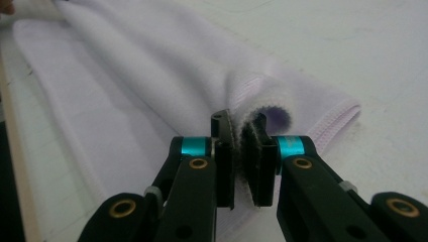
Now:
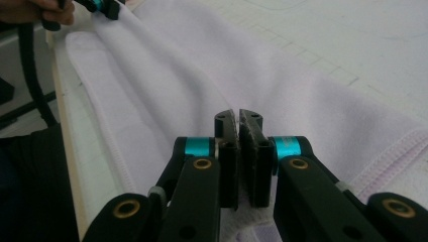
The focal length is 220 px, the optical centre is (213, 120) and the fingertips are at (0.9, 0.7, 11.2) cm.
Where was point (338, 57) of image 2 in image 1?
[286, 53]
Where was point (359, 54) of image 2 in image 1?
[304, 51]
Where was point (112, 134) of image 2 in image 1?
[67, 119]
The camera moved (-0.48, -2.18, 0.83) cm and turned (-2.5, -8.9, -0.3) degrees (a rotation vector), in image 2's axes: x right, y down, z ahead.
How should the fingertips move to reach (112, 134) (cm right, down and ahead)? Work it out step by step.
Match in image 1: (67, 119)
Lens distortion: small
Without the rotation = (67, 119) rotated by (2.5, 8.9, 0.3) degrees = (112, 109)
Parallax in y = 109 - 134 = -25 px
Pixels from centre = 109 - 120 = -11 px
Depth = (focal length × move down - pixels from centre × move ahead) / parallax = (220 × (-2.18) - (-11) × 0.83) / (-25) = (-479.6 - (-9.13)) / (-25) = -470.47 / (-25) = 18.8 cm
Right of the camera = (x - centre x) × depth / focal length = (112 - 213) × 18.8 / 220 = -8.6 cm
Down from the camera = (y - centre y) × depth / focal length = (134 - 120) × 18.8 / 220 = 1.2 cm
Offset = (right, down, depth) - fingertips = (-8.6, 1.2, 18.8) - (0.9, 0.7, 11.2) = (-9.5, 0.5, 7.6) cm
Is that point where the fingertips would close? no
